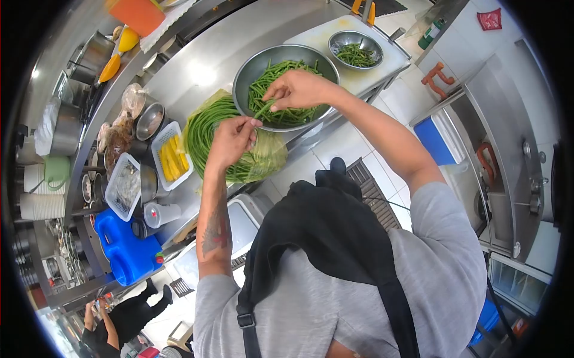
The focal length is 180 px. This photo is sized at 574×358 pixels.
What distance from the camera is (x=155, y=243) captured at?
617 mm

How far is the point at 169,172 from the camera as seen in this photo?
55.7 centimetres

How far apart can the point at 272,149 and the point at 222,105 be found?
245mm

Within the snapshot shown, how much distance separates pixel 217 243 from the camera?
363mm

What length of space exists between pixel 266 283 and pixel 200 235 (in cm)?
19.5

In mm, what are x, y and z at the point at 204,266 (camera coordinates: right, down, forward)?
(-186, 185, 356)

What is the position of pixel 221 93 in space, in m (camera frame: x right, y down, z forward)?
(-0.239, -0.340, 0.587)

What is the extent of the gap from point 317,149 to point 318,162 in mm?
105

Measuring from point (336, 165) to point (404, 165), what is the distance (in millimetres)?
1055

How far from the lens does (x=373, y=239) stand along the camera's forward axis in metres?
0.228

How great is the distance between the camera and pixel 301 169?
55.95 inches

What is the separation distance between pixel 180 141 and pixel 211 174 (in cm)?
35.1

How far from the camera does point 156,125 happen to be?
1.981ft

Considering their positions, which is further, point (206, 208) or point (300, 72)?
point (206, 208)

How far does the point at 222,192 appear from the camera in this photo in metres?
0.353

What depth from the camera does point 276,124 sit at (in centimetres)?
55.2

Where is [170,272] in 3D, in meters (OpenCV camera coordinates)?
(-1.324, 1.006, 1.618)

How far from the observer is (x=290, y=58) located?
1.662 ft

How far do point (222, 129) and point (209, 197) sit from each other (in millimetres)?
131
